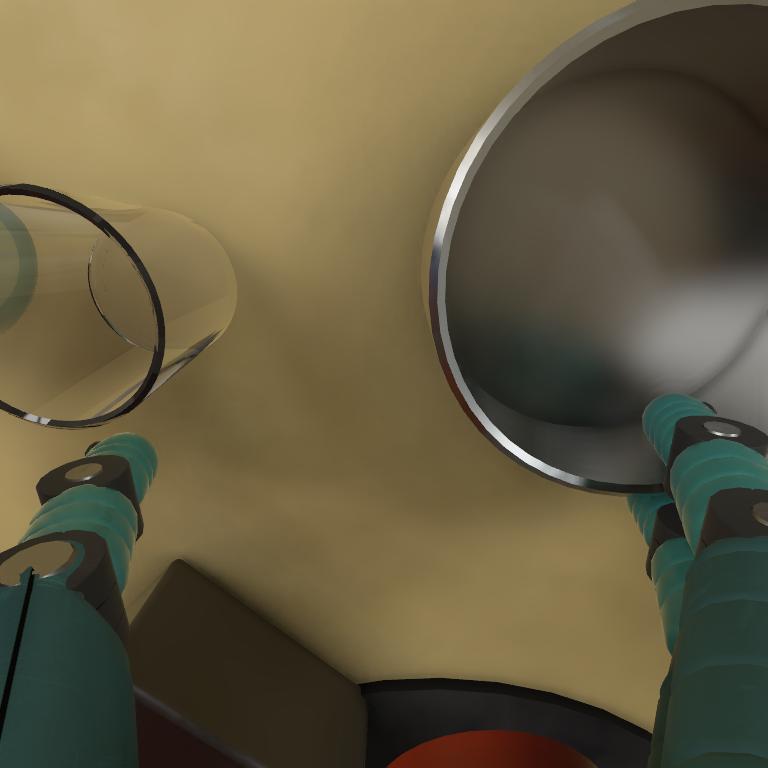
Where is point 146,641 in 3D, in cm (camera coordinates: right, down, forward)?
(-7.3, 7.9, 13.9)

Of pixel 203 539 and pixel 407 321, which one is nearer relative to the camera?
pixel 407 321

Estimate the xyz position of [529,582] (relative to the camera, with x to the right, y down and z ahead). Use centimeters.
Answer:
(5.4, 7.4, 16.9)

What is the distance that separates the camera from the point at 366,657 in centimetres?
18.5

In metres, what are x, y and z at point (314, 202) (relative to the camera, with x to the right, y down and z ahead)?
(-0.020, -0.051, 0.128)

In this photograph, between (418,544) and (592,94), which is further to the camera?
(418,544)

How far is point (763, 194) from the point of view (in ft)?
0.39

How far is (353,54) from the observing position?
0.12m

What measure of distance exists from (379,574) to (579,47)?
0.537 feet

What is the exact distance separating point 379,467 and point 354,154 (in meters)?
0.10

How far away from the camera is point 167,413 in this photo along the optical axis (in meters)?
0.15

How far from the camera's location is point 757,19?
3.31 inches

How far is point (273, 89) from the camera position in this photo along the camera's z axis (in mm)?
119

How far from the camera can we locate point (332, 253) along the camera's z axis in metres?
0.13

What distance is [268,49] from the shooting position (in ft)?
0.38

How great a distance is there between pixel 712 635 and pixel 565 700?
175 millimetres

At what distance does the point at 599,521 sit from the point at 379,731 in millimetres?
128

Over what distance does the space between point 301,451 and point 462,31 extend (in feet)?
0.42

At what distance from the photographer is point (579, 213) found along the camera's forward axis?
123mm

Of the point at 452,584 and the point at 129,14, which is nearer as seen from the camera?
the point at 129,14

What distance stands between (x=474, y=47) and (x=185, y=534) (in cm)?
17.9
